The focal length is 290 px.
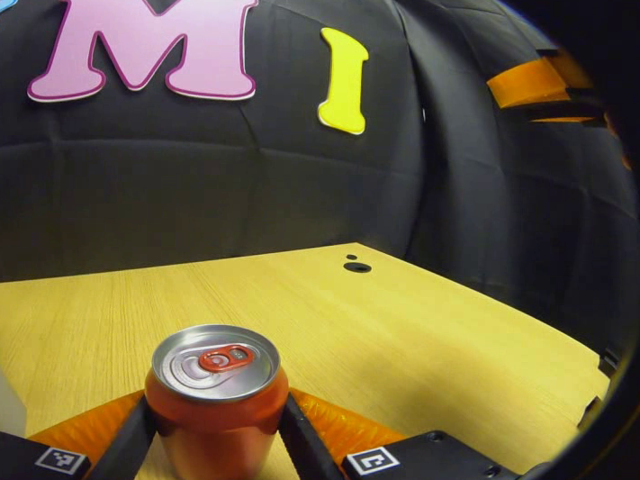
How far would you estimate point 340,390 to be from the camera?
9.85 inches

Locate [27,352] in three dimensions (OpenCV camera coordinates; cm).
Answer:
(-30.2, 13.9, 16.3)

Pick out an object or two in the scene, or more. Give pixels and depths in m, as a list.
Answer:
- pop can [216,404]: 0.085 m
- wooden counter [417,335]: 0.377 m

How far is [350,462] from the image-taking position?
66 millimetres

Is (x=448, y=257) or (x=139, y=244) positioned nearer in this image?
(x=139, y=244)

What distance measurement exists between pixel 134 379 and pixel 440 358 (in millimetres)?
361

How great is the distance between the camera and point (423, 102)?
2.423ft

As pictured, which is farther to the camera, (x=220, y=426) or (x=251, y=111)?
(x=251, y=111)

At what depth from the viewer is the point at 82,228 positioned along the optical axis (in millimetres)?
339

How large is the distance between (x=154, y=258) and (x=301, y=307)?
0.28 m

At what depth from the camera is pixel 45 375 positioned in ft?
0.49

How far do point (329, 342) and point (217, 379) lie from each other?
25.4 cm

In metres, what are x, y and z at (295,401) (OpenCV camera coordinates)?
(-0.006, 0.088, 0.120)

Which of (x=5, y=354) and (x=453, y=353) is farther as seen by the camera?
(x=453, y=353)

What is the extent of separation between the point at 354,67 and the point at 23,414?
0.82 metres

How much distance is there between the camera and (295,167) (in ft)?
1.81

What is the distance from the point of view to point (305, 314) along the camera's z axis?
0.39 metres

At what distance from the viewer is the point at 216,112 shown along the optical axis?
0.41 metres
